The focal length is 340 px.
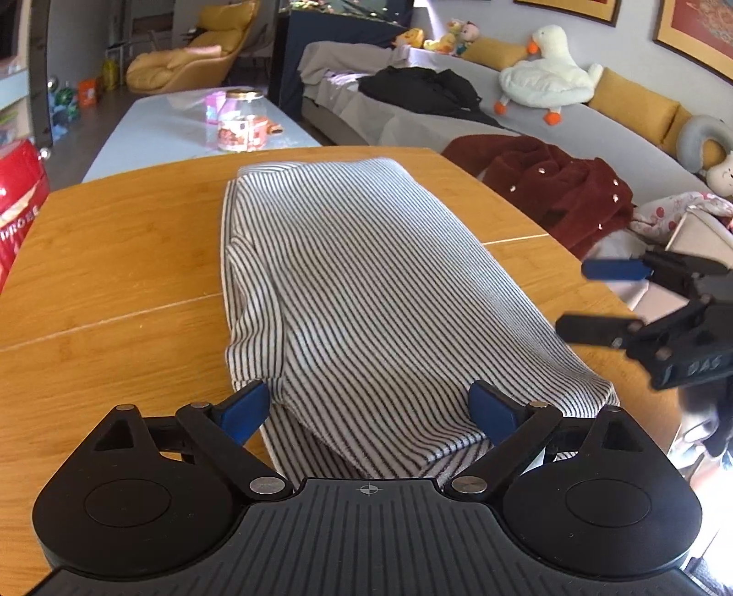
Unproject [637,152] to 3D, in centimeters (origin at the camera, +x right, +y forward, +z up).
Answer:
(105.8, 93.4, 58.8)

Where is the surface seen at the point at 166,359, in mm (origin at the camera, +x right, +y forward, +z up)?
(-115, 172, -33)

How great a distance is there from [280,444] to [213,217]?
0.736 feet

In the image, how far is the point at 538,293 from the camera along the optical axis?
0.291m

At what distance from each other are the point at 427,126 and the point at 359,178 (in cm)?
100.9

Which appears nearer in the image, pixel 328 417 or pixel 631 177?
pixel 328 417

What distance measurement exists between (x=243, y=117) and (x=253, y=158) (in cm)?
36.9

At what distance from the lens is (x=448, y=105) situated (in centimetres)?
125.0

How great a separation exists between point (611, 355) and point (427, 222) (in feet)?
0.664

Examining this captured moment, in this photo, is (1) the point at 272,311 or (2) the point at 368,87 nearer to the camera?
(1) the point at 272,311

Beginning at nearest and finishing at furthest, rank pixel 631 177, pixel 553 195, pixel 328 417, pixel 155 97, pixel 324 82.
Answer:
1. pixel 328 417
2. pixel 553 195
3. pixel 631 177
4. pixel 155 97
5. pixel 324 82

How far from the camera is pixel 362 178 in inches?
10.91

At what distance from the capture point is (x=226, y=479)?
64mm

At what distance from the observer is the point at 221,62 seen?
1699 millimetres

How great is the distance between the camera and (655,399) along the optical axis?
0.216m

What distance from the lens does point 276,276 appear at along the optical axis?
0.187 metres

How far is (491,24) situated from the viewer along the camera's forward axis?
1.492 metres

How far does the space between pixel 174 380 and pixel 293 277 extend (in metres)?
0.090

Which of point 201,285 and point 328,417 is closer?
point 328,417

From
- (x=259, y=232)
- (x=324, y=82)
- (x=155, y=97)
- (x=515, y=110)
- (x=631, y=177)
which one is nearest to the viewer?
(x=259, y=232)

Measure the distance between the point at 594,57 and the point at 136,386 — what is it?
77.50 inches

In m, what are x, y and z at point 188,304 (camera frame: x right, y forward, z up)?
(-0.118, 0.205, -0.001)

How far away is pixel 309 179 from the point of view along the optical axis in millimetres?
261
